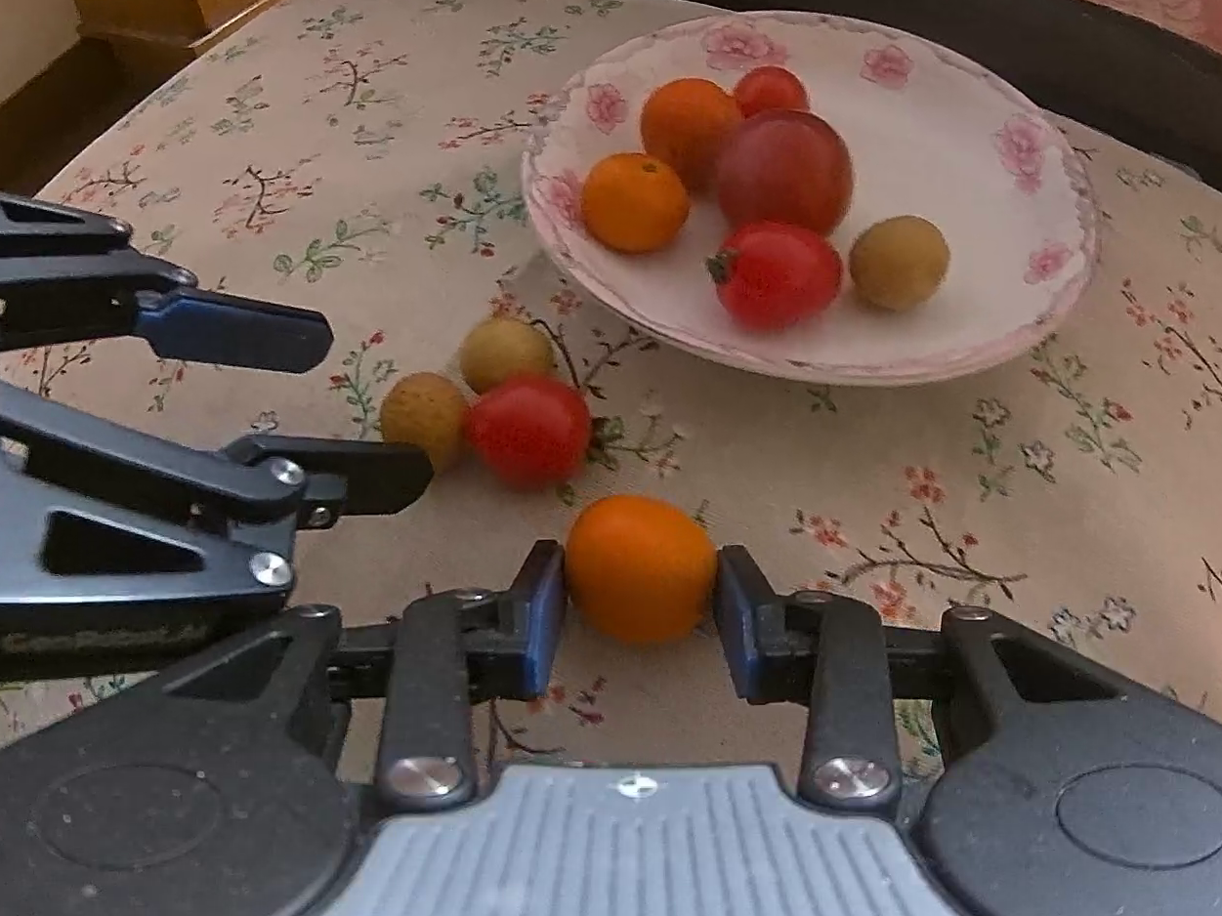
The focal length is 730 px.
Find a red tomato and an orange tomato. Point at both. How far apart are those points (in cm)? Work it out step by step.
Red tomato: at (778, 275), depth ≈ 18.6 cm
Orange tomato: at (637, 558), depth ≈ 13.1 cm
Offset in the image plane ≈ 7.1 cm
Depth offset = 18.6 - 13.1 = 5.5 cm
Straight-line distance = sqrt(offset in the image plane^2 + depth offset^2) = sqrt(7.1^2 + 5.5^2) = 9.0 cm
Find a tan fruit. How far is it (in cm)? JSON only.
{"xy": [898, 262], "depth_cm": 19.0}
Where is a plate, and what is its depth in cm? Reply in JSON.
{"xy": [947, 144], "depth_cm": 24.0}
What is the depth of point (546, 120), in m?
0.226
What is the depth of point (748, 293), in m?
0.188
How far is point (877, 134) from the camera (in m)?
0.249
